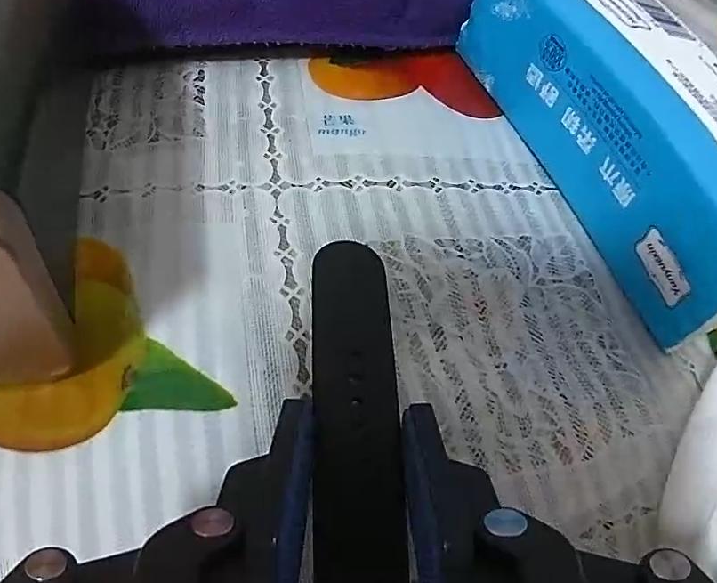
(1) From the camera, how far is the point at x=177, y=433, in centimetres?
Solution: Estimated at 12.0 centimetres.
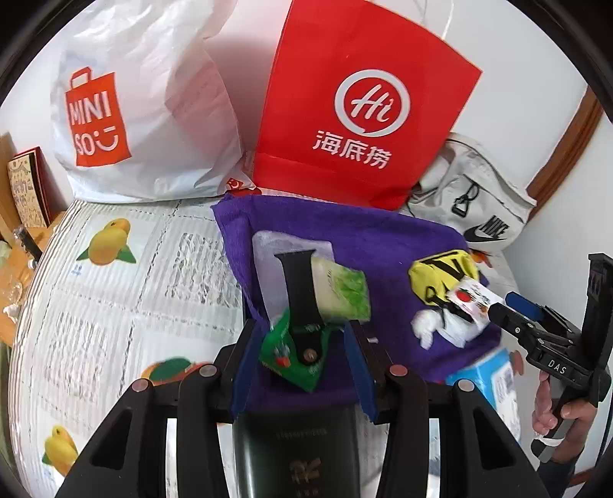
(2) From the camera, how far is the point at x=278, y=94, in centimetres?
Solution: Estimated at 19.9 centimetres.
